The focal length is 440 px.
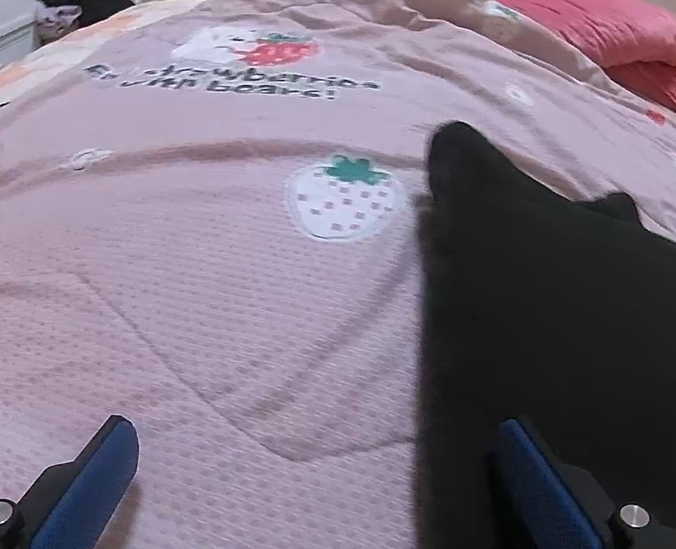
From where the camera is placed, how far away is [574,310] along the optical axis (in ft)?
0.534

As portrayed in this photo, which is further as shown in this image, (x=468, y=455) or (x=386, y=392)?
(x=386, y=392)

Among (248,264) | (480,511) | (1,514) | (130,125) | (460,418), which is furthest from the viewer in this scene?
(130,125)

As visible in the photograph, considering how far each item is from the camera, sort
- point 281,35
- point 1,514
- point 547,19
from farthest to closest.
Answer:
point 547,19
point 281,35
point 1,514

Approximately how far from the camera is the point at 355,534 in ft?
0.374

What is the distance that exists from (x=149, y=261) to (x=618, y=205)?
290 mm

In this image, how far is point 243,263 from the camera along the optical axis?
0.189 m

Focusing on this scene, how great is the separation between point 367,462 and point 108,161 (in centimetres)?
20.8

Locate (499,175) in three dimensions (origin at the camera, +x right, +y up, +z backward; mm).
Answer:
(81, 50, -209)

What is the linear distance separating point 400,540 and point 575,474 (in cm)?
5.9

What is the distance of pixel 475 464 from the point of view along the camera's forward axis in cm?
12.0

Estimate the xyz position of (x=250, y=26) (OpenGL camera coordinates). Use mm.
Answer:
(-101, 300, -466)

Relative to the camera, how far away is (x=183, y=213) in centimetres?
20.7

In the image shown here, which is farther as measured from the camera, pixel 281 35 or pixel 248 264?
pixel 281 35

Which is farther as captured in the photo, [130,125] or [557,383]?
[130,125]

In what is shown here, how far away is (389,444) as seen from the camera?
0.139 meters

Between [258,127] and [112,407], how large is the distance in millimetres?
203

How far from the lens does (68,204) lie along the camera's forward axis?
7.90 inches

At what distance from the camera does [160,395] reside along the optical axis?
140 mm

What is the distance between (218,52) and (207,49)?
0.017m

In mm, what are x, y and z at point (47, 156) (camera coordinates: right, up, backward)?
(-181, 78, -228)

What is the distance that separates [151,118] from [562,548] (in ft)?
1.023

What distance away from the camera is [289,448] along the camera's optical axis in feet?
0.436
